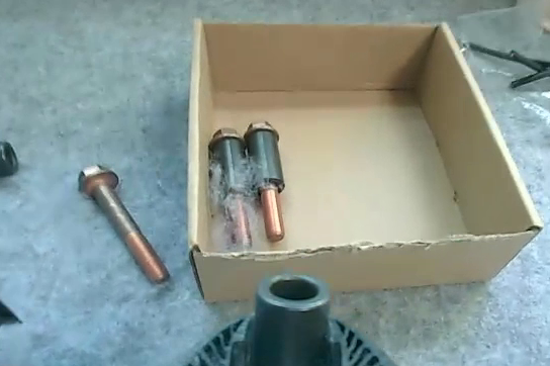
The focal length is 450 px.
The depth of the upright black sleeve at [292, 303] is 109 mm.
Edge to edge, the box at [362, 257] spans 154 mm.
